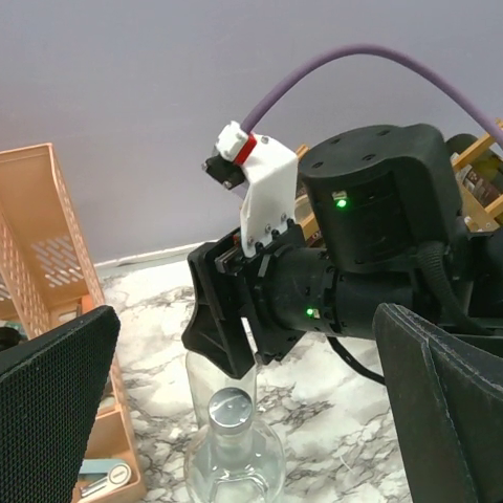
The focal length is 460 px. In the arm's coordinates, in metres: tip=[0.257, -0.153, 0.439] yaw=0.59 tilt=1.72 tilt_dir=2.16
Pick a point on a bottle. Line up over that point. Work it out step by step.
Bottle: at (235, 460)
Going straight down, the gripper lands: below the picture
Error right in the picture ~ -0.012 m
Error up in the picture ~ 0.065 m
Picture right, in the arm's axes = (cos(yaw), sin(yaw)) = (cos(0.59), sin(0.59)) = (0.831, 0.556)
Picture up, in the arm's axes = (-sin(yaw), cos(yaw)) = (-0.556, 0.831)
Move = error right * picture right + error up * picture up = -0.012 * (0.831, 0.556) + 0.065 * (-0.556, 0.831) = (-0.046, 0.047) m
New position = tip + move = (0.257, -0.153) + (-0.046, 0.047) = (0.211, -0.106) m
Distance to move = sqrt((-0.046)**2 + 0.047**2) = 0.066 m
Already lined up (within 0.02 m)? 0.066 >= 0.02, so no
